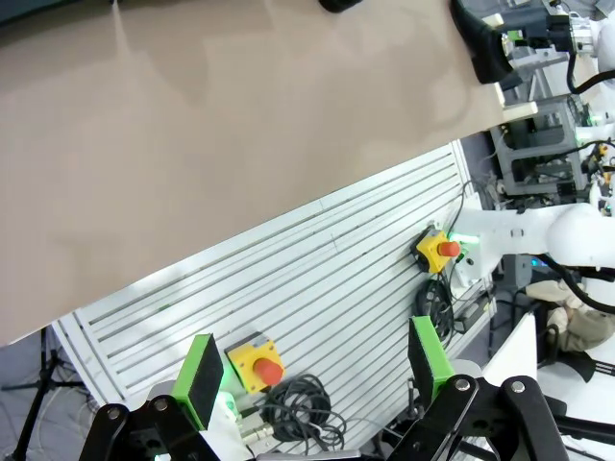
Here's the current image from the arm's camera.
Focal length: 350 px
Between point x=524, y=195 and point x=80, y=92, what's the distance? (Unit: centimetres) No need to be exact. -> Approximately 290 centimetres.
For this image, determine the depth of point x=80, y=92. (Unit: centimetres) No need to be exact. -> Approximately 33 centimetres.
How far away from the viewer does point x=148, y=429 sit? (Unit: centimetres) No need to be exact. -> Approximately 9 centimetres.
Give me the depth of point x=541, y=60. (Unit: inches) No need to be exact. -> Approximately 70 inches.
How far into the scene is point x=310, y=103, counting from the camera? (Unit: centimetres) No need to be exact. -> Approximately 50 centimetres.
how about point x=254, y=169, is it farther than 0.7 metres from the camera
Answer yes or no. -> No.
